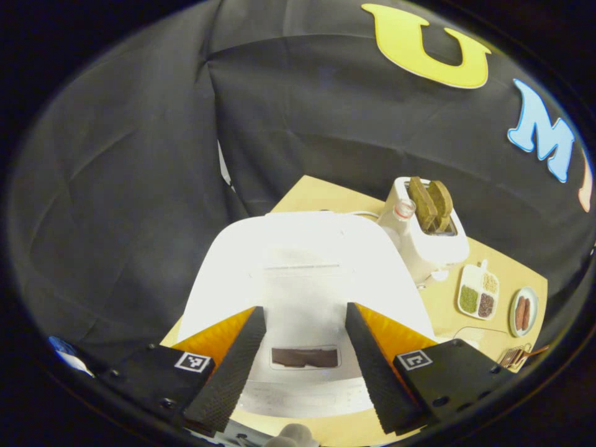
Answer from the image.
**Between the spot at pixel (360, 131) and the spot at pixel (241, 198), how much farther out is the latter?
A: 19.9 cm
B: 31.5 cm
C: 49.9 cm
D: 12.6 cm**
B

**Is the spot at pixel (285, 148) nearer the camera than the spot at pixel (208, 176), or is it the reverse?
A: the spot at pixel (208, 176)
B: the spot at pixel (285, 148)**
B

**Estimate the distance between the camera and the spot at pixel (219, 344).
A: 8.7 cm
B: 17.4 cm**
A

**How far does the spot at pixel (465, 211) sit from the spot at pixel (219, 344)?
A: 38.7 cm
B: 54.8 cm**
B

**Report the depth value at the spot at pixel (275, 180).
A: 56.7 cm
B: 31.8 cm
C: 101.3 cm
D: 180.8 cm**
A

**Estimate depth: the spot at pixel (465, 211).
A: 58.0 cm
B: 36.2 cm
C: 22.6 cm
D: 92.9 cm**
B

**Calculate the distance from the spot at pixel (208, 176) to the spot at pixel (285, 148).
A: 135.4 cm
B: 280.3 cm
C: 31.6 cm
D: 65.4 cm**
C

